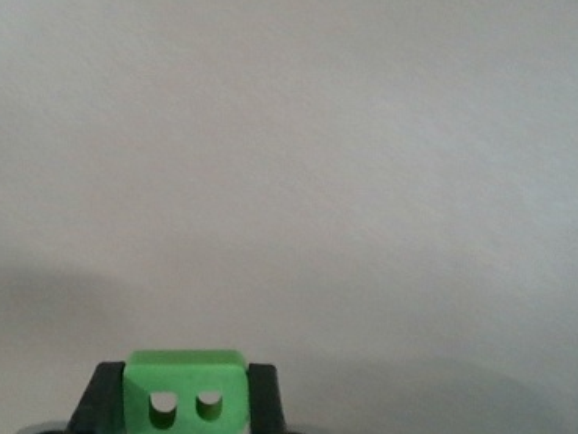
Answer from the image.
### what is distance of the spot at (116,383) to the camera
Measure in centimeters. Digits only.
14.8

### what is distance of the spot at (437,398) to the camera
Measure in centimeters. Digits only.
27.3

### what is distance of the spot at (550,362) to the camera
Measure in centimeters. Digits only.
28.0

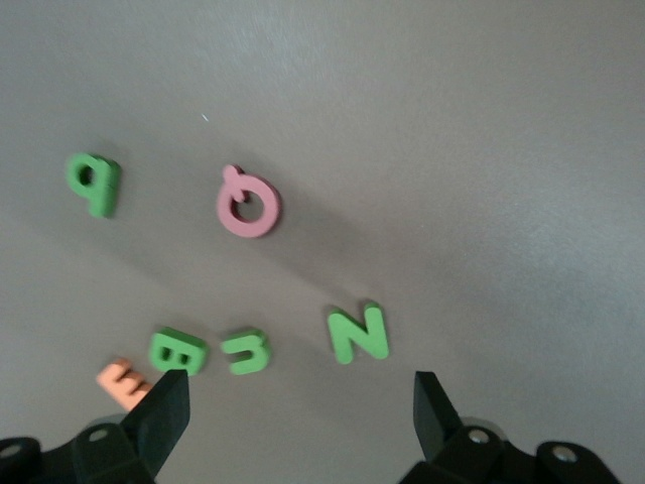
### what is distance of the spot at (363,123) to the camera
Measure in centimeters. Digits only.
19.5

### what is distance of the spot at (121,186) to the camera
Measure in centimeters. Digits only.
21.7

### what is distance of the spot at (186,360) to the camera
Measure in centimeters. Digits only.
23.7

